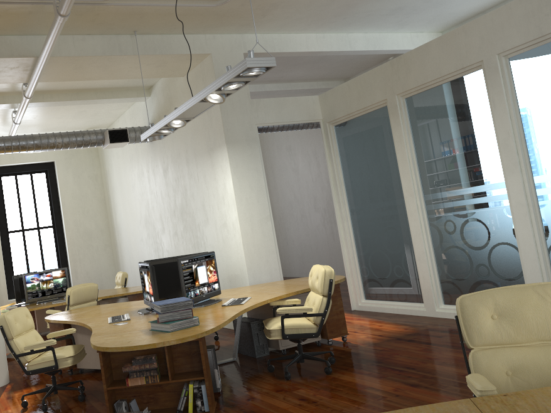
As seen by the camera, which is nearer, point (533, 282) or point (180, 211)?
point (533, 282)

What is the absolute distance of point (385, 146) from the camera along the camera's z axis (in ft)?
27.0

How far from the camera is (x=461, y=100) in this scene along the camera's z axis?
7137 mm

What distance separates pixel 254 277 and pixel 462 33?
405 centimetres

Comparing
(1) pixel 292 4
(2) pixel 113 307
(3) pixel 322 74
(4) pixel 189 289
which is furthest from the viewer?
(3) pixel 322 74

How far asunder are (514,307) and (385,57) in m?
9.45

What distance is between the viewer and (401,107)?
782 centimetres

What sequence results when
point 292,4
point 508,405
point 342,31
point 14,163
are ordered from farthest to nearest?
point 14,163
point 342,31
point 292,4
point 508,405

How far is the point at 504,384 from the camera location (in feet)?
9.39

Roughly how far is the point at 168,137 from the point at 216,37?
91.8 inches

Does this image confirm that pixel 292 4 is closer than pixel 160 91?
Yes

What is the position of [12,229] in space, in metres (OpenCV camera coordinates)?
(-9.87, 0.89, 19.71)

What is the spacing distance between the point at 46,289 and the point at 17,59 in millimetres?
4304

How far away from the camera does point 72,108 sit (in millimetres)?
10686

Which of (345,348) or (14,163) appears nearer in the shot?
(345,348)

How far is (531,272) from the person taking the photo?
6615 mm

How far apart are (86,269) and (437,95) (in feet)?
31.3

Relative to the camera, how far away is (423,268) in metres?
7.83

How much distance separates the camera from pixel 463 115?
7.14 m

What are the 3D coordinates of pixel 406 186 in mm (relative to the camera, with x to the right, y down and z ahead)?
(1691, -273, 7903)

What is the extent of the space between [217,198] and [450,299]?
3.45 metres

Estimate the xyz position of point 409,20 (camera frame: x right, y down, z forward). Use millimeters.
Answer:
(2124, -3030, 9659)

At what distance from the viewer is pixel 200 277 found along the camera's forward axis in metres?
6.13
